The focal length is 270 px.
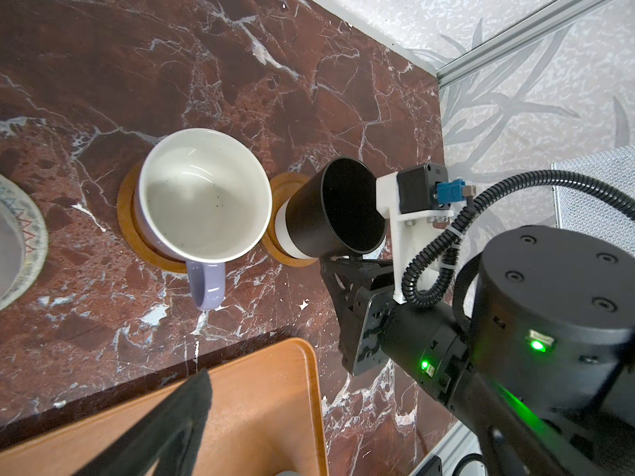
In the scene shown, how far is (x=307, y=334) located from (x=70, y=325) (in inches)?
8.72

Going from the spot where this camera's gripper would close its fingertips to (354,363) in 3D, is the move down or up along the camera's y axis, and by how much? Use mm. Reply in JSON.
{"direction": "down", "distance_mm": 34}

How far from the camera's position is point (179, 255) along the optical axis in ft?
0.610

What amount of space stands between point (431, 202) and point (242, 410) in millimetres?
270

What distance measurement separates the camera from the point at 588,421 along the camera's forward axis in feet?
0.346

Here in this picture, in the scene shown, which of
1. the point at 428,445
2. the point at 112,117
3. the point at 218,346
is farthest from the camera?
the point at 428,445

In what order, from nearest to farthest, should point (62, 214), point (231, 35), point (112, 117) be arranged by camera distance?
point (62, 214) < point (112, 117) < point (231, 35)

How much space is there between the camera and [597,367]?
3.49 inches

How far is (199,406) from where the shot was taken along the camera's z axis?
9.2 cm

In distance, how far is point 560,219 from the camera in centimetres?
39.0

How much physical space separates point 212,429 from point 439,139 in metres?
0.614

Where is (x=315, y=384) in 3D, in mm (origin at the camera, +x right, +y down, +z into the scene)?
(-1, 169, 332)

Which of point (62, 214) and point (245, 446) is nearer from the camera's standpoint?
point (62, 214)

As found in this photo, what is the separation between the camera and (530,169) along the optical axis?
51.4cm

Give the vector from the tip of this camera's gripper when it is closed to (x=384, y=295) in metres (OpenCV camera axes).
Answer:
(0.040, -0.013, 0.089)

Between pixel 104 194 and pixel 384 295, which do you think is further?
pixel 104 194

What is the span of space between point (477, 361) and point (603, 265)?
66 millimetres

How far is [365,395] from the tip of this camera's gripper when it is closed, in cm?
35.4

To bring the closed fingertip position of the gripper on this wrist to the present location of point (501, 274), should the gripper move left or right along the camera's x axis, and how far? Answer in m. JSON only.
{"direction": "right", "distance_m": 0.070}

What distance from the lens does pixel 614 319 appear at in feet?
0.267

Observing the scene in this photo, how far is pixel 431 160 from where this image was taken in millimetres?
547

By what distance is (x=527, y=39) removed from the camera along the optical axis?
49.0 centimetres

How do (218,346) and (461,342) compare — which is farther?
(218,346)

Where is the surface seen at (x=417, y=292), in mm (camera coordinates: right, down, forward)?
(69, 35, 178)

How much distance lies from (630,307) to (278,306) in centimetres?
28.9

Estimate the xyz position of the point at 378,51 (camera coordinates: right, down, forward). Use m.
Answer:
(0.108, -0.308, 0.463)

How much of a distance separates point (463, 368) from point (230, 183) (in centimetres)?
22.8
